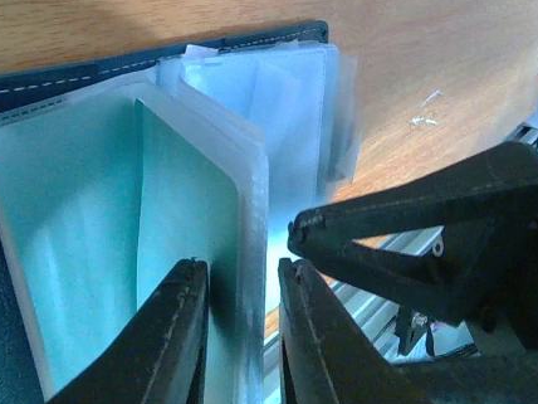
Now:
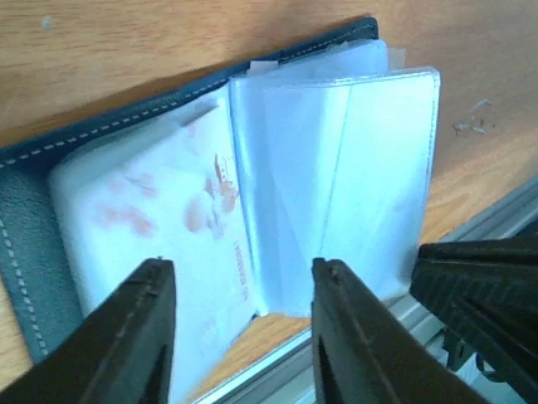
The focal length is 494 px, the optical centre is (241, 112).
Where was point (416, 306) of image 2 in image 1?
[370, 299]
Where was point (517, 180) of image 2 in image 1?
hidden
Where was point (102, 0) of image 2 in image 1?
[17, 22]
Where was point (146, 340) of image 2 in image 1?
on the gripper
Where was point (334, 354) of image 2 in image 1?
on the gripper
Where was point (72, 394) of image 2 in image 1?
on the gripper
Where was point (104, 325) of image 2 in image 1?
on the gripper
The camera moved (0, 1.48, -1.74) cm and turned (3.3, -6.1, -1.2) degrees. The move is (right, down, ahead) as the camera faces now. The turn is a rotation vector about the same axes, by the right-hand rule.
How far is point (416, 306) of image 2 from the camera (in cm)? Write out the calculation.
Same point in image 1: (370, 299)
Lens distortion: small
Without the rotation = (370, 299) rotated by (-3.3, 6.1, 1.2) degrees = (427, 343)
Shift in y = 343 - 306 = 37 px
Pixels from centre = 343 - 112 = 231 px
Depth = (focal length * move down - pixels from centre * move ahead) / shift = (494 * 1.48 - 231 * (-1.74)) / 37 = (731.12 - (-401.94)) / 37 = 1133.06 / 37 = 30.6 cm
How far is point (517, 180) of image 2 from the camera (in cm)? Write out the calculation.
Same point in image 1: hidden, so can't triangulate
Depth by eye ~ 39.3 cm
